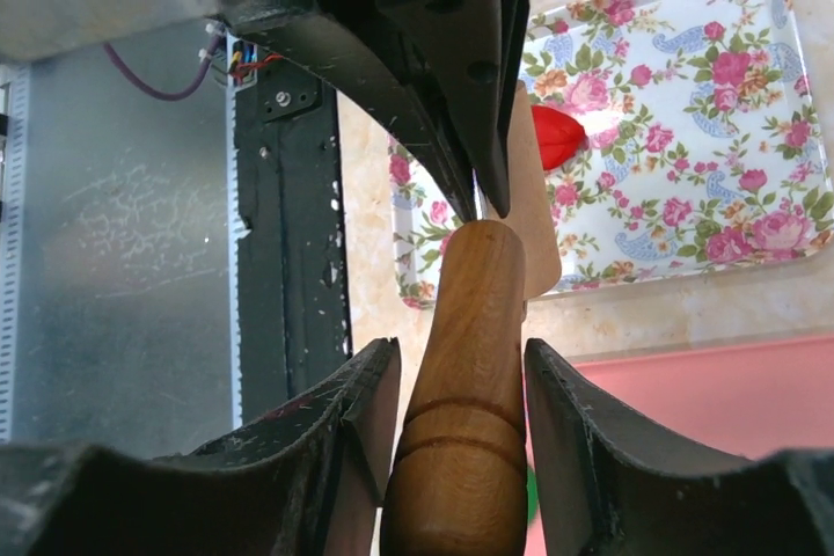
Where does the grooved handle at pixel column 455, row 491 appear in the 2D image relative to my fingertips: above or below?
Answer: The grooved handle at pixel column 455, row 491 appears below the fingertips in the 2D image.
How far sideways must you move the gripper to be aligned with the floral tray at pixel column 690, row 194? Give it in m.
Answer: Estimate: 0.151 meters to the right.
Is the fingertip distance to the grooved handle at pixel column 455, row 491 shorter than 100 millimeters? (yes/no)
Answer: yes
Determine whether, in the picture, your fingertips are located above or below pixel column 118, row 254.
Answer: In the picture, the fingertips are below pixel column 118, row 254.
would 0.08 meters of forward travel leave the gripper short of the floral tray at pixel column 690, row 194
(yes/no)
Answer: yes
